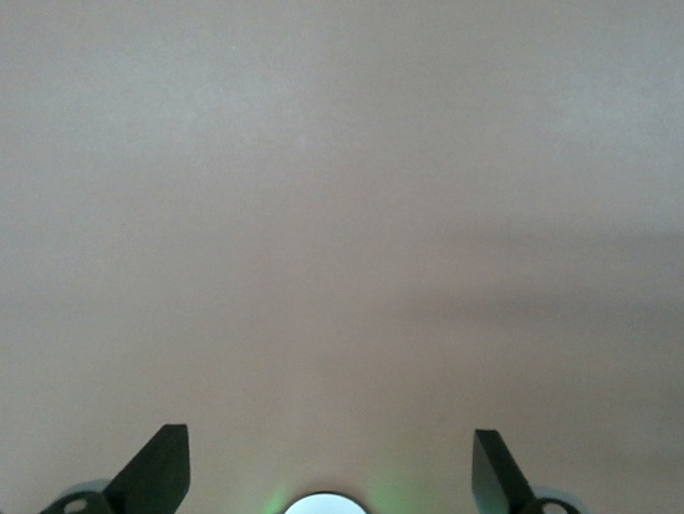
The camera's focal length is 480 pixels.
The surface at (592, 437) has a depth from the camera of 706 mm.
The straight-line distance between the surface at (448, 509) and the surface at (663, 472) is 340 mm.
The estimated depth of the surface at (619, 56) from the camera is 595 mm.
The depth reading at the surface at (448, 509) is 739 mm.
